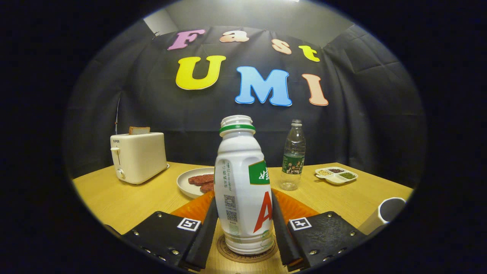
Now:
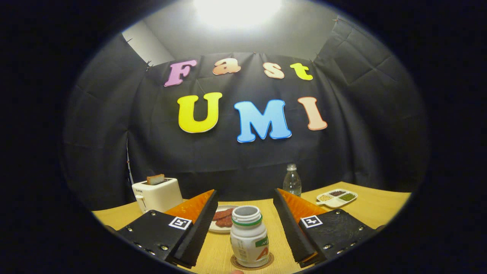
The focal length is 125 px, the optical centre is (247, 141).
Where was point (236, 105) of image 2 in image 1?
[238, 69]
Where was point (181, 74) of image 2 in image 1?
[187, 40]
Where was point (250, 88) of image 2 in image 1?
[256, 56]
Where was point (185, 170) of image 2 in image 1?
[174, 128]
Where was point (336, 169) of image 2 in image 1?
[331, 149]
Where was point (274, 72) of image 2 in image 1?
[281, 48]
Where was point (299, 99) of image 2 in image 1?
[303, 75]
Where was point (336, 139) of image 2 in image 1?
[335, 119]
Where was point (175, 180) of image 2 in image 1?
[160, 134]
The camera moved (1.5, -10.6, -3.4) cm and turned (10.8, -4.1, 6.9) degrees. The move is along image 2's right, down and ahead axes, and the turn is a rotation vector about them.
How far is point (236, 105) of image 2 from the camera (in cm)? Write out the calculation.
Match in image 1: (238, 69)
Lens distortion: too large to triangulate
Estimated depth ~ 72.7 cm
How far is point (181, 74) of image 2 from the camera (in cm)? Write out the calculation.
Match in image 1: (187, 40)
Lens distortion: too large to triangulate
Estimated depth ~ 74.4 cm
